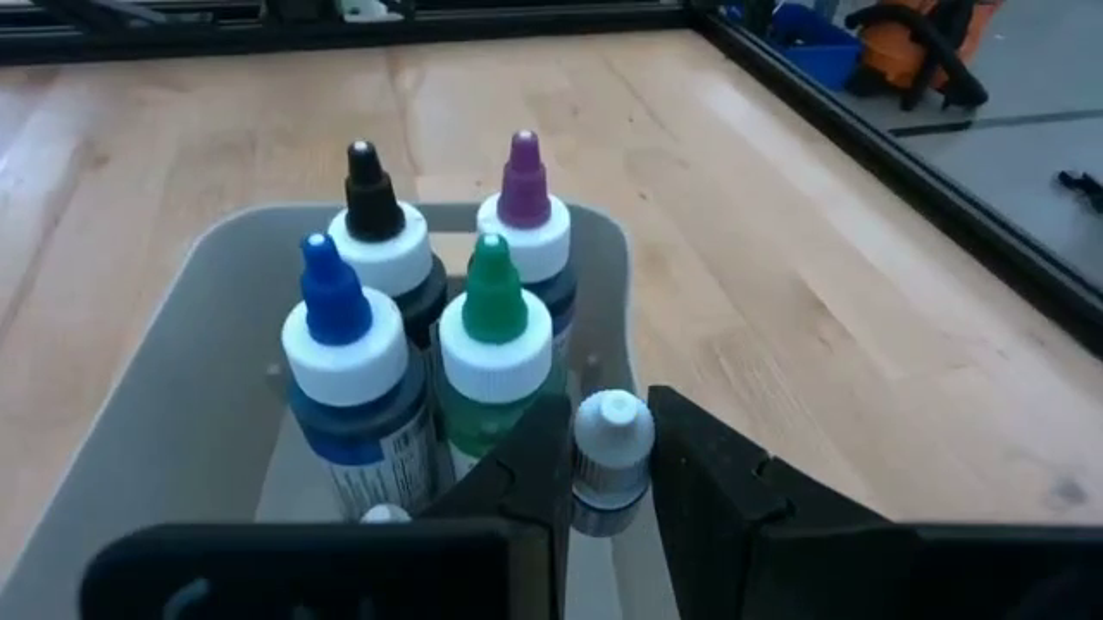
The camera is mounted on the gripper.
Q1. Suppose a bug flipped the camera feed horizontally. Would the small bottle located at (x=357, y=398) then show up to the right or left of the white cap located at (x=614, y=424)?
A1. right

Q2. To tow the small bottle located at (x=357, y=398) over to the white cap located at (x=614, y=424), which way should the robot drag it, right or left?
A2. right

